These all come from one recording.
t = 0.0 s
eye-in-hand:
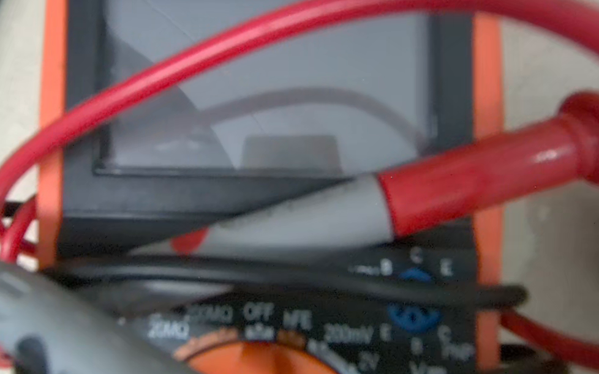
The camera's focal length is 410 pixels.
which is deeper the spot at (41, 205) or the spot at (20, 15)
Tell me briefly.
The spot at (20, 15) is the farther one.
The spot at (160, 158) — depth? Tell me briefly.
Estimated at 68 millimeters.
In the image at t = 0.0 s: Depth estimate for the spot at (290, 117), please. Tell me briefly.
About 70 millimeters from the camera.
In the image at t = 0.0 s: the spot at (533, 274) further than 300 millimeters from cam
no
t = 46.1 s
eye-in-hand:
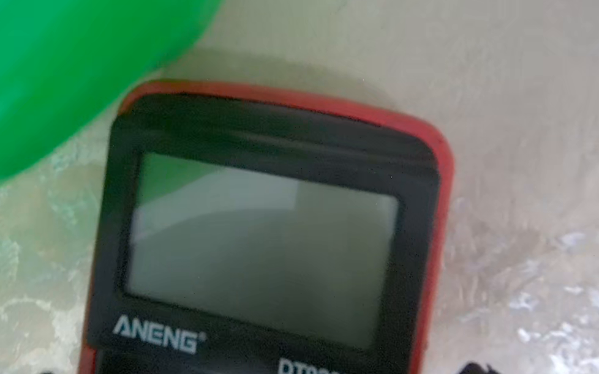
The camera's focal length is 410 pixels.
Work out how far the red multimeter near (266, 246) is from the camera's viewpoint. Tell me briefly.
Roughly 99 millimeters.
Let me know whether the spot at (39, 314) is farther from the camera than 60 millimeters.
yes
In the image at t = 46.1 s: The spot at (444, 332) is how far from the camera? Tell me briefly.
The spot at (444, 332) sits about 129 millimeters away.
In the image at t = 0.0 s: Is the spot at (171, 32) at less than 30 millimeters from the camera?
no
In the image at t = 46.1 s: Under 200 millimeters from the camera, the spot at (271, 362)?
yes
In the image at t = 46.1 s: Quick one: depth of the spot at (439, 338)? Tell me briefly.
I'd say 129 millimeters.
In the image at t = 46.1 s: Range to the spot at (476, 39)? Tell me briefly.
The spot at (476, 39) sits about 123 millimeters away.
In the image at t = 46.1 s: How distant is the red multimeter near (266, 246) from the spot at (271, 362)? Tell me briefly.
25 millimeters or so.
